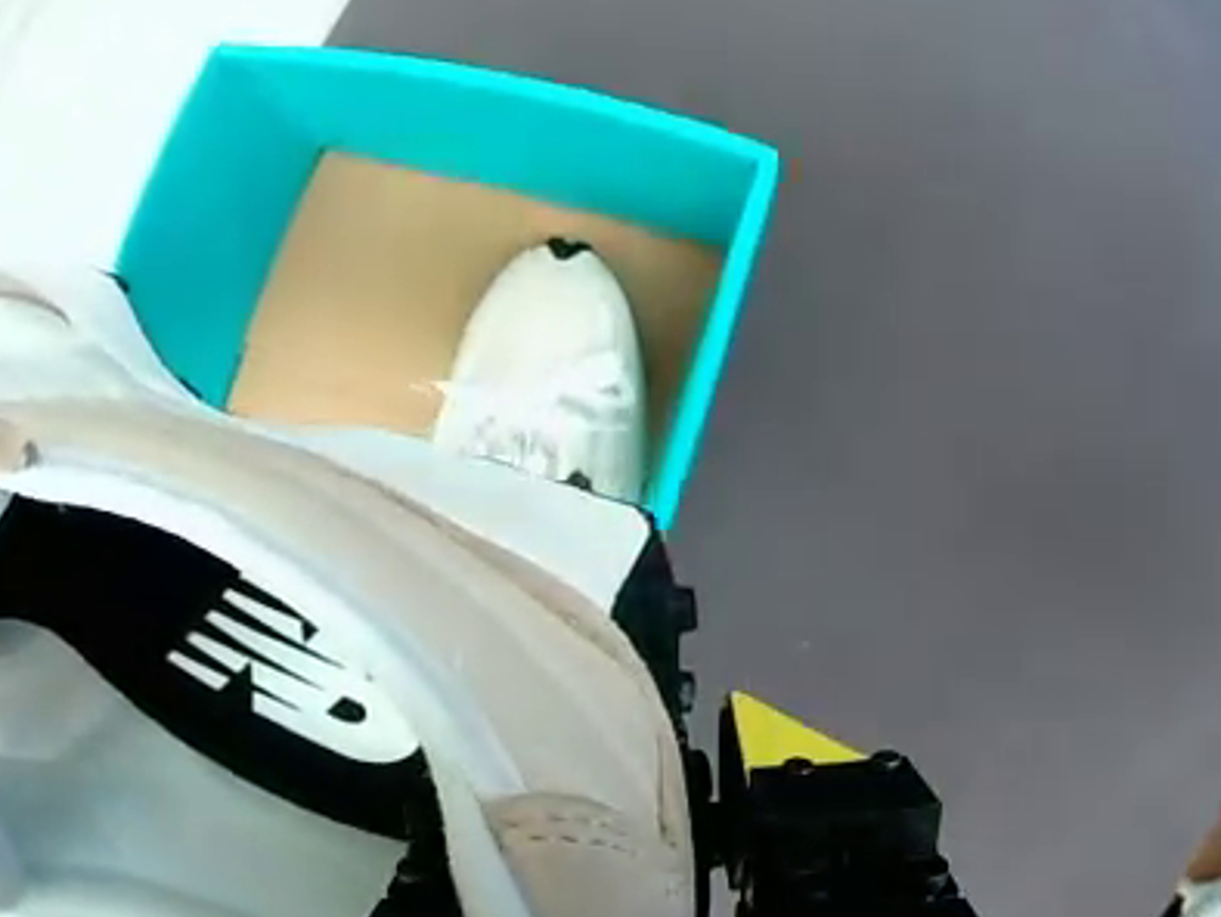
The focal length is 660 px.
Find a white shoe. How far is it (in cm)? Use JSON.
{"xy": [543, 398], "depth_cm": 29.1}
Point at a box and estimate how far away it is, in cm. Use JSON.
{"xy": [339, 196], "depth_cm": 36.4}
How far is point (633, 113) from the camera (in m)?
0.243
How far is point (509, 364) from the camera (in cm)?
29.8
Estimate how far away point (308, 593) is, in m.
0.068
